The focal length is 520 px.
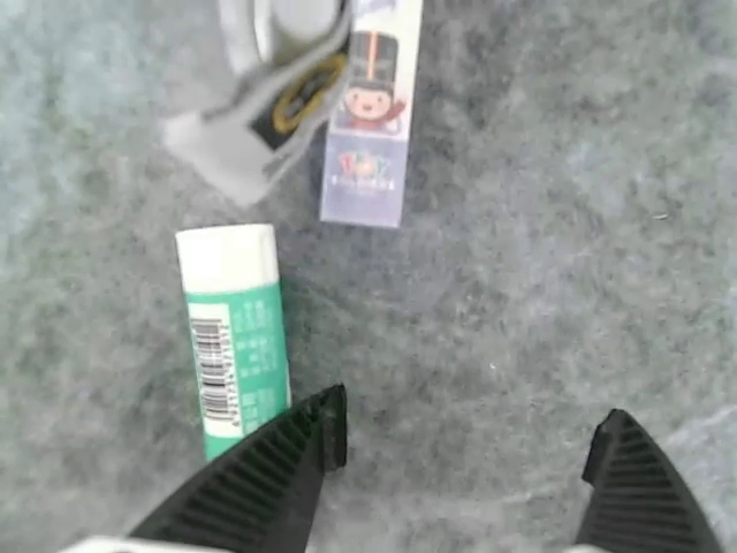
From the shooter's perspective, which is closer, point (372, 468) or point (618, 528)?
point (618, 528)

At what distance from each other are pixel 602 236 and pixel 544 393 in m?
0.040

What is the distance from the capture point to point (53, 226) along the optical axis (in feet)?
0.376

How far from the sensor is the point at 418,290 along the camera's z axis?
123 mm

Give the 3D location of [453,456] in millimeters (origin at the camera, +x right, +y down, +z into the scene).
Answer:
(18, 44, 129)

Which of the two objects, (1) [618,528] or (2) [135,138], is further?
(2) [135,138]

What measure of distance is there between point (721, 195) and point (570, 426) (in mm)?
66

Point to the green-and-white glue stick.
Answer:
[236,339]

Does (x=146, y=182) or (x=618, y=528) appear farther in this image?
(x=146, y=182)

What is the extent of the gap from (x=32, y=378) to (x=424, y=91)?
0.366 feet

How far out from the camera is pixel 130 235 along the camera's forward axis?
116 mm

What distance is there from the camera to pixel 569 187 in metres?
0.121

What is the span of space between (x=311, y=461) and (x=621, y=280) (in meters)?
0.082

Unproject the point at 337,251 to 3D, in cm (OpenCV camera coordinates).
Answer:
(-1.0, -0.6, 12.1)

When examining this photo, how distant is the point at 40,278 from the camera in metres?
0.116

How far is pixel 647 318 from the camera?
12.6 cm

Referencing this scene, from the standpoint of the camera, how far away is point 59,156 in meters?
0.112

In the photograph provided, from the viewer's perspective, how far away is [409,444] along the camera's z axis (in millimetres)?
128
